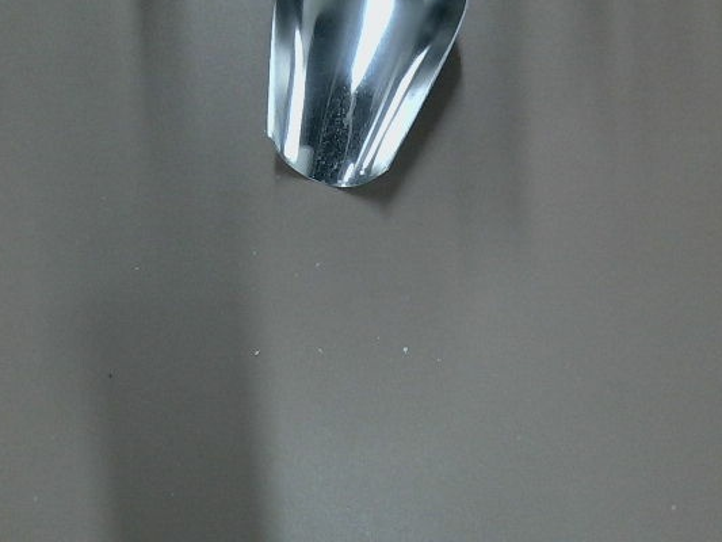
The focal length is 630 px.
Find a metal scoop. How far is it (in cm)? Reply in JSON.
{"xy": [366, 73], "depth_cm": 32.6}
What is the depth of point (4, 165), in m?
0.350
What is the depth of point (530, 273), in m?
0.352
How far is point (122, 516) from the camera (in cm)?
35.4
